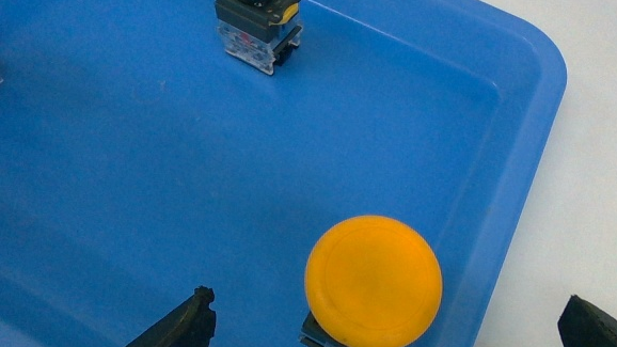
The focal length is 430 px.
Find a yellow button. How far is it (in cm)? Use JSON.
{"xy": [374, 272], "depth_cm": 11.8}
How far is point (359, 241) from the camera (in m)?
0.121
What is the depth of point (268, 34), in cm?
20.7
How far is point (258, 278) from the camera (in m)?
0.189
